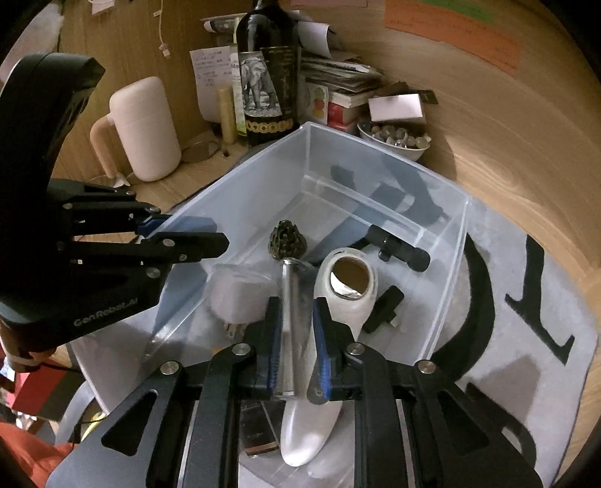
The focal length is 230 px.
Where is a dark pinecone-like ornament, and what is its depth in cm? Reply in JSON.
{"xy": [286, 243], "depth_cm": 18.6}
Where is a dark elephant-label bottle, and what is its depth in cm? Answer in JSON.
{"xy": [266, 87], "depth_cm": 21.7}
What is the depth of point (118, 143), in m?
0.259
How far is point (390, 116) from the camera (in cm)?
25.1
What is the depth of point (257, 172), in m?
0.175
